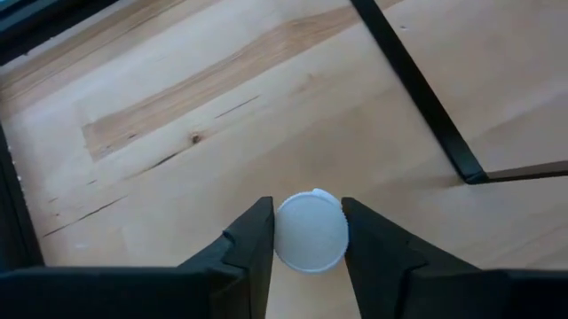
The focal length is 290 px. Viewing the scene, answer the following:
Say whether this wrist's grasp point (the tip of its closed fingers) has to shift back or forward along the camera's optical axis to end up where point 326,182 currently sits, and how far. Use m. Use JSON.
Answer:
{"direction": "forward", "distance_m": 0.047}

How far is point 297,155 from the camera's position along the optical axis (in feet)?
0.53

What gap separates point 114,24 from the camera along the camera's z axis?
0.608 feet

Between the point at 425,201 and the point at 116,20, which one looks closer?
the point at 425,201

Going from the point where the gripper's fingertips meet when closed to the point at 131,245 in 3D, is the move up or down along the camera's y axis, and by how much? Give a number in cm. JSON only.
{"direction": "down", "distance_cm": 2.9}

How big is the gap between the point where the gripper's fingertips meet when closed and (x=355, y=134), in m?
0.07

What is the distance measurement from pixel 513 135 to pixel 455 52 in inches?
2.09

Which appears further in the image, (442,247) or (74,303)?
(442,247)

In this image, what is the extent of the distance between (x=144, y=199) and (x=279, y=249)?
0.357ft

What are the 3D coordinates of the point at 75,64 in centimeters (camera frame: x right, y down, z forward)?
(-13.6, -6.4, 18.5)

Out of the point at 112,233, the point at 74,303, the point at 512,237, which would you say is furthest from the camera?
the point at 112,233

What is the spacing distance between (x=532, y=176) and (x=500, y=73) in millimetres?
56

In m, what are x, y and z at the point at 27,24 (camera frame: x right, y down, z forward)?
(-0.163, -0.087, 0.180)

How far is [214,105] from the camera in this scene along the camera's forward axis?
170 millimetres

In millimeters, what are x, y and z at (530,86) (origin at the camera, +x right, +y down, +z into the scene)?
(129, -40, 150)

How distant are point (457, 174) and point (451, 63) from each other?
0.06m

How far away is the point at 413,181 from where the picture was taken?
151mm

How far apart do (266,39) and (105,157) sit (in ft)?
0.40

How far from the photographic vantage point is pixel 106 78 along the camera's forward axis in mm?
180

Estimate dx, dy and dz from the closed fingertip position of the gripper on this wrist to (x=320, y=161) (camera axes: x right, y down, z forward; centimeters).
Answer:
(0.9, -1.9, 4.8)

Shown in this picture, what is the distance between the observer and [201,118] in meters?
0.17

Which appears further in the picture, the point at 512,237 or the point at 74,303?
the point at 512,237

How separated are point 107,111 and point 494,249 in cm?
23.0

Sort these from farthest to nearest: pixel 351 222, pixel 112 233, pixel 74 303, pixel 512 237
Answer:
pixel 112 233
pixel 512 237
pixel 351 222
pixel 74 303

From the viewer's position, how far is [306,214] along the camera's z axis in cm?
9.6

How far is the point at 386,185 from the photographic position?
15.2cm

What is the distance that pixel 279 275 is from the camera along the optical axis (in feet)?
0.50
